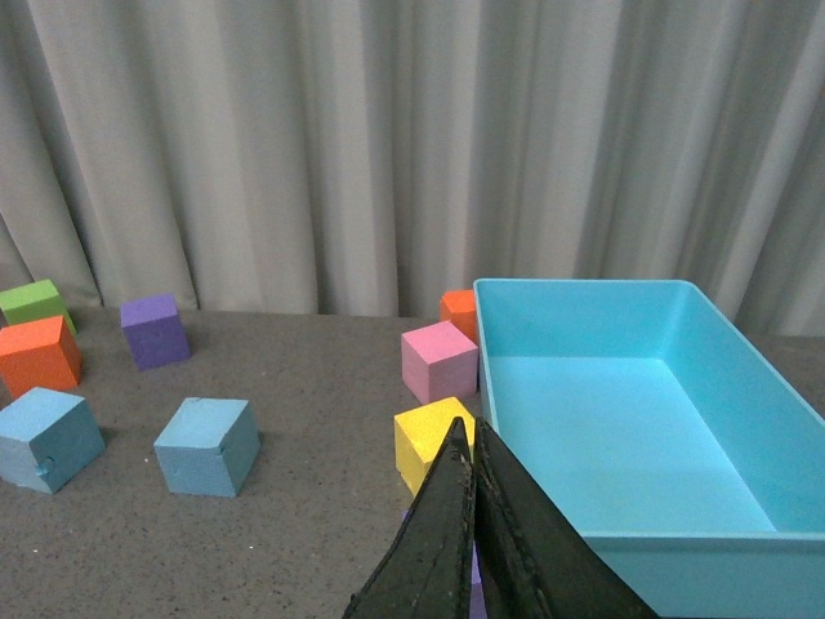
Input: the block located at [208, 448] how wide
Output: roughly 9.0 cm
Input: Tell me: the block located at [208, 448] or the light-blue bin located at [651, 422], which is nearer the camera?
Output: the block
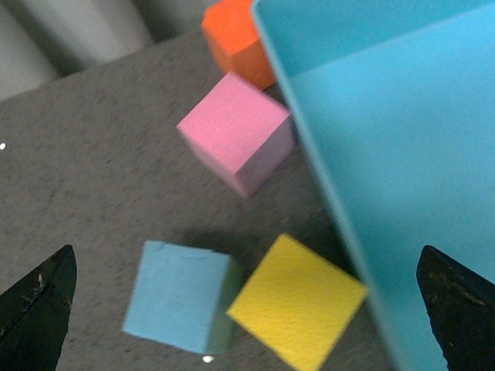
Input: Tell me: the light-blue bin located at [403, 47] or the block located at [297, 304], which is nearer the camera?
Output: the block
